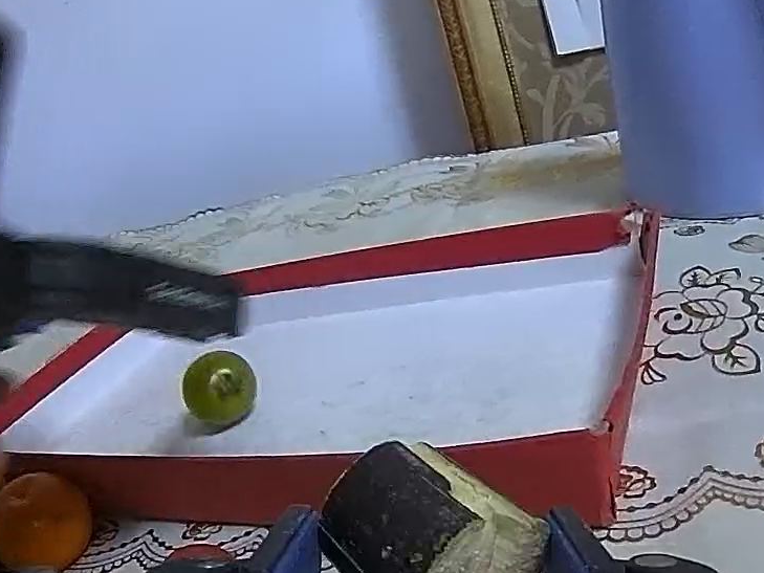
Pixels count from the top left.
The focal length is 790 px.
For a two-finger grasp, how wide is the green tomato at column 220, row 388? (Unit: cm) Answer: about 3.3 centimeters
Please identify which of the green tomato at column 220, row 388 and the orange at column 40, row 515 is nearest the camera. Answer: the orange
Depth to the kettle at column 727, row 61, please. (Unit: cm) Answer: about 40.2 centimeters
